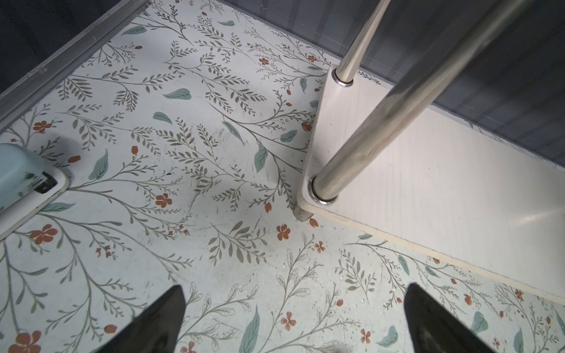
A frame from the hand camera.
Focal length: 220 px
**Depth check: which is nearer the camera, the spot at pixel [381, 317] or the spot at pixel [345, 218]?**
spot at pixel [345, 218]

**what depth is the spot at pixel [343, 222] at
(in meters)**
0.212

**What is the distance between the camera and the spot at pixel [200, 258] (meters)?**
0.221

